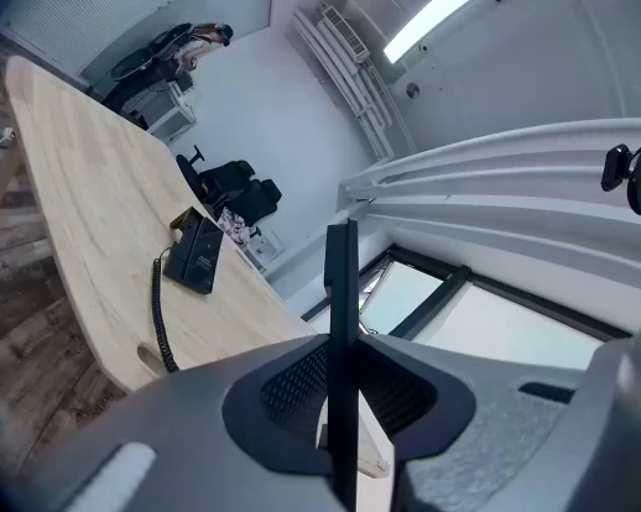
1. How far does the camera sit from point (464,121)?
4.9 feet
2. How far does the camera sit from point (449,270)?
4.1 feet
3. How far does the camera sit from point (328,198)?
9.3 feet
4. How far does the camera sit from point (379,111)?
7.0 feet
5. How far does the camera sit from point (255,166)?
8.0 feet
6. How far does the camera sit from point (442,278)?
4.1 feet
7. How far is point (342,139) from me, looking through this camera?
8.6 feet
